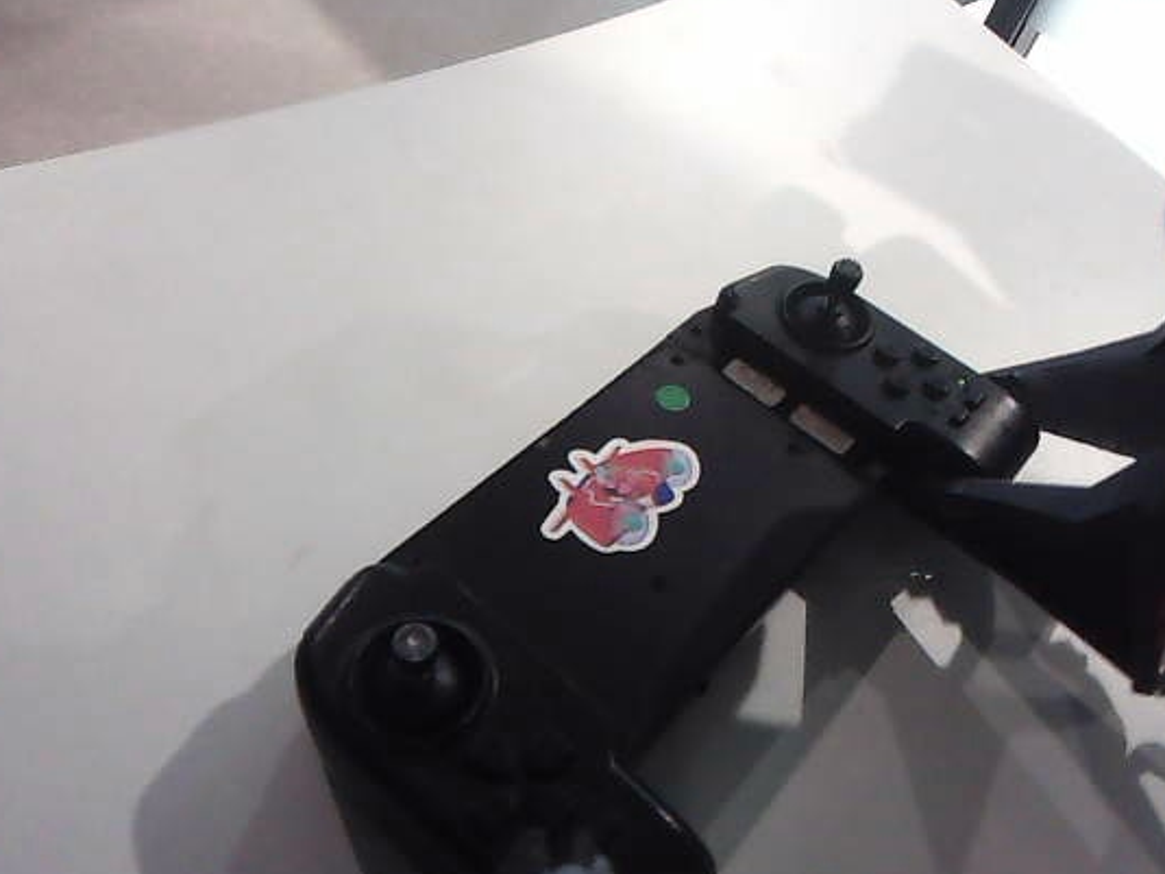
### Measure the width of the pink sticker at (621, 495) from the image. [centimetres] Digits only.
3.6

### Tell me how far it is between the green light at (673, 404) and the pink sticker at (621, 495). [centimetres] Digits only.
3.9

